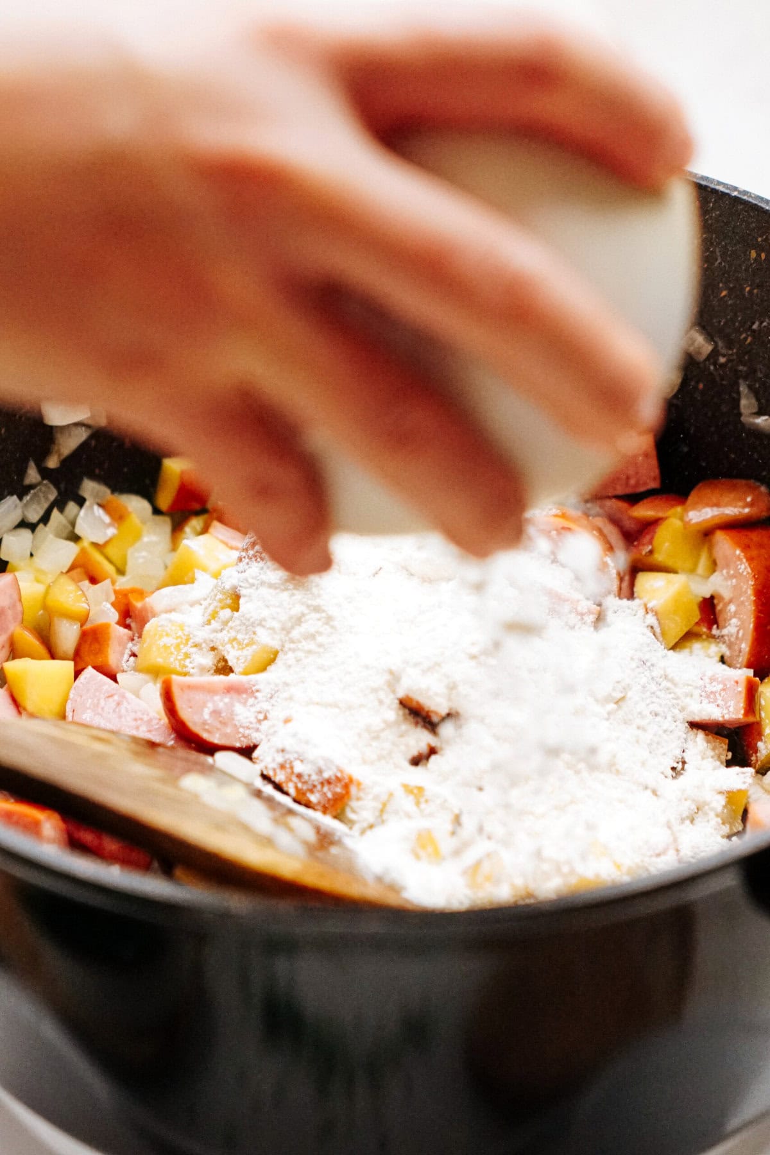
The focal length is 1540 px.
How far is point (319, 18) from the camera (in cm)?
23.6
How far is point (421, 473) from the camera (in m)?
0.252
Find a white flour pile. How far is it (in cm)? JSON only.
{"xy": [511, 724], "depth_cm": 37.9}
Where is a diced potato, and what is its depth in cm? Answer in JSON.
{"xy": [668, 603], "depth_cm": 42.9}
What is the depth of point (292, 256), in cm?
23.4
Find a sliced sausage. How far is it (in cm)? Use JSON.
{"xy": [215, 710], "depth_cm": 39.4}
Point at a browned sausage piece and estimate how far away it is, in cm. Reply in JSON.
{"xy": [115, 710], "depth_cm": 40.6}
